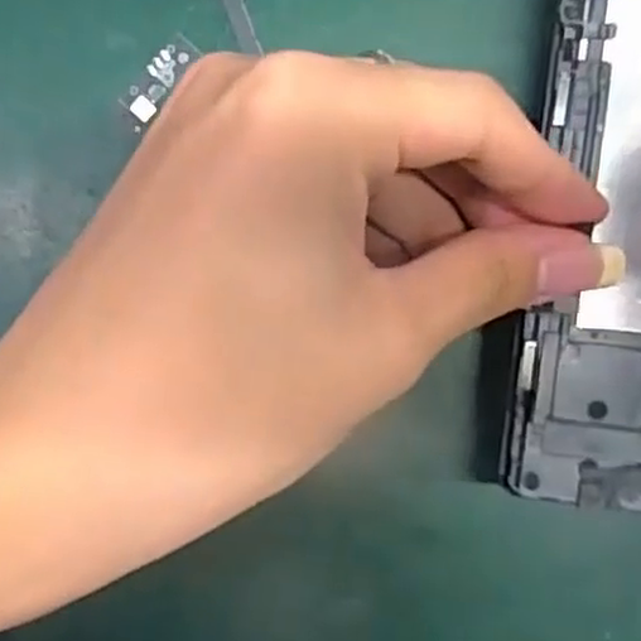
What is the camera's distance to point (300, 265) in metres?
0.160

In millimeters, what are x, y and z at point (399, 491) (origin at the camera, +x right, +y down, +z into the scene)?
(23, 51, 258)

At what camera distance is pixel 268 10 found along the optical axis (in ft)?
0.801

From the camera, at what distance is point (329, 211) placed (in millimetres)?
161

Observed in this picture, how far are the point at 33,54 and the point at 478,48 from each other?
12.7cm

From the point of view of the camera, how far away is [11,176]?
0.249m

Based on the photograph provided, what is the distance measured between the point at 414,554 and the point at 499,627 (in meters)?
0.032

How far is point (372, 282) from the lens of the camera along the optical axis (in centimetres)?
17.5

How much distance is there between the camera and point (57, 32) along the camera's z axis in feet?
0.807

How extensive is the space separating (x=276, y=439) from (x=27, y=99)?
0.469 ft

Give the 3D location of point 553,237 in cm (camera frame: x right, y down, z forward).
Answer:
(5.3, -1.9, 20.2)

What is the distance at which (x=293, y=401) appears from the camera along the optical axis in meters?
0.164

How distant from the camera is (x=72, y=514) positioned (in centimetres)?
15.8

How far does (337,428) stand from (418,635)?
0.381ft

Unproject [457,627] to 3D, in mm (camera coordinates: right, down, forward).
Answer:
(40, 90, 256)

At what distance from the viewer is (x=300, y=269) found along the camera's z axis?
6.29 inches
